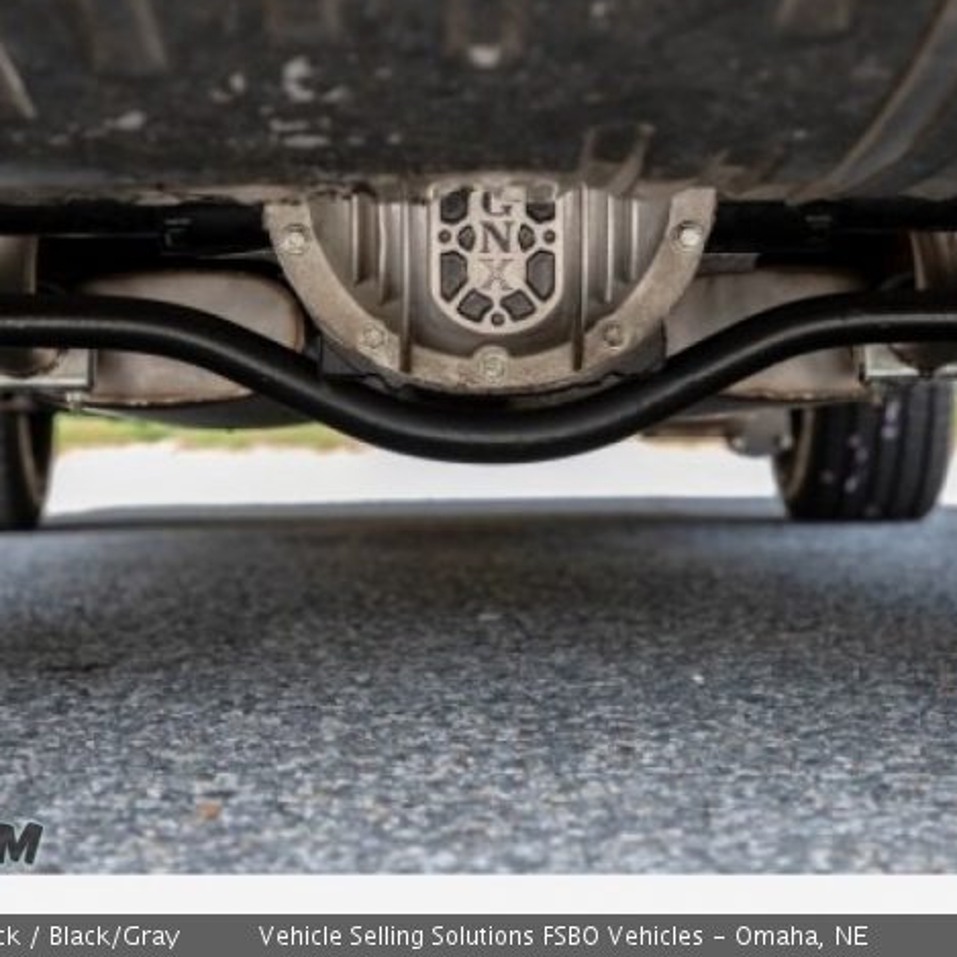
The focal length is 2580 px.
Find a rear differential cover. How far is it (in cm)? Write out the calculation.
Position in the image: (490, 278)
Edge pixels: (286, 274), (694, 270)
Size in the image = √((694 - 286)² + (274 - 270)²) = 408 px
Actual size ≈ 26.0 cm
Depth = focal length · actual size / size in the image = 2580 · 26.0 / 408 = 164.4 cm
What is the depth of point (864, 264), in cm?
199.9
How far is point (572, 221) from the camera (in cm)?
164.0
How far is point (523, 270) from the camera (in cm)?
164.5
